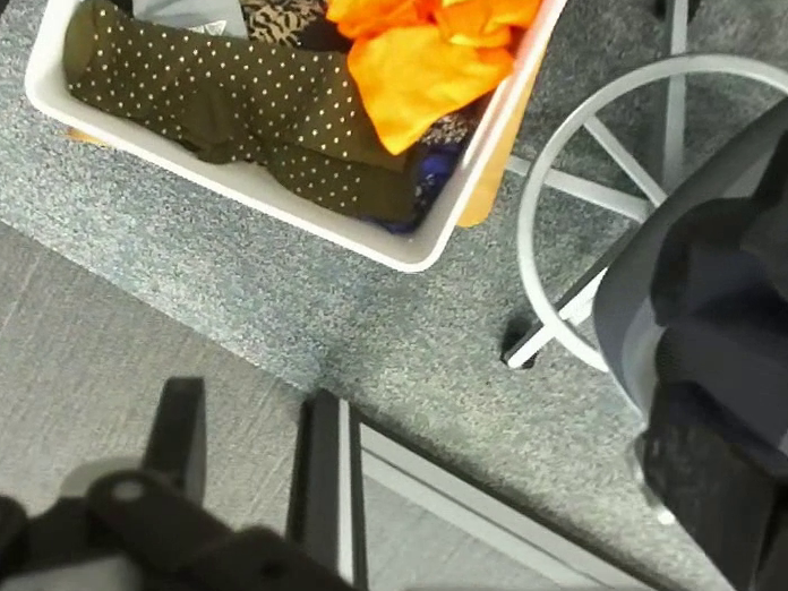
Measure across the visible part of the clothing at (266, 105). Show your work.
Physical size ≈ 34.1 cm
Edge pixels: (68, 29), (417, 163)
Size in the image = √((417 - 68)² + (163 - 29)²) = 374 px
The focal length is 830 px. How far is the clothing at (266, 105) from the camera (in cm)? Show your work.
Depth = focal length · physical size / size in the image = 830 · 34.1 / 374 = 75.7 cm
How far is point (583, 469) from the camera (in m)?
1.71
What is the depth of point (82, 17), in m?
0.75
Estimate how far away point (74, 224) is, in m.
1.69
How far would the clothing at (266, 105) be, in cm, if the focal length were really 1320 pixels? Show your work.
Depth = focal length · physical size / size in the image = 1320 · 34.1 / 374 = 120.4 cm
